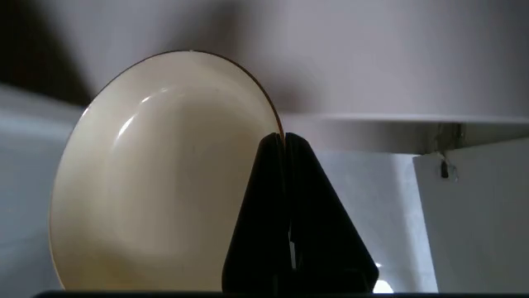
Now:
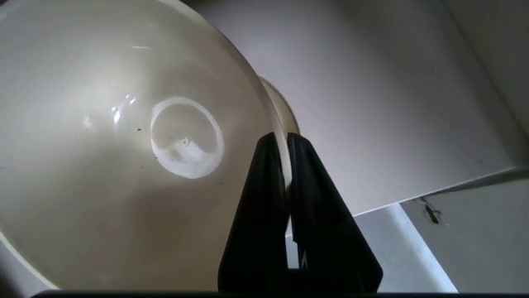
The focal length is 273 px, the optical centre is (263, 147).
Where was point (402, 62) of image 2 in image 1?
out of view
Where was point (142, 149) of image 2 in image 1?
out of view
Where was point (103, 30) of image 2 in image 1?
out of view
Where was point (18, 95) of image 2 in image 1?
out of view
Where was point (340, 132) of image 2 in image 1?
[426, 36]
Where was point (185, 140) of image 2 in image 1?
out of view
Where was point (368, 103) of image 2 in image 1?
[465, 16]
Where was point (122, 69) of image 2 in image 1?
out of view
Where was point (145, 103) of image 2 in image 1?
out of view
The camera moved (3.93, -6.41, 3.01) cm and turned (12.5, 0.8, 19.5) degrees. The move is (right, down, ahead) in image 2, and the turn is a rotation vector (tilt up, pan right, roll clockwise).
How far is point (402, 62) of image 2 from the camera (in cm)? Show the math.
Same point in image 1: out of view, so can't triangulate
Depth ≈ 19.5 cm
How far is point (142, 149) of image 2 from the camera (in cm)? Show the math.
Same point in image 1: out of view, so can't triangulate
Depth ≈ 18.2 cm
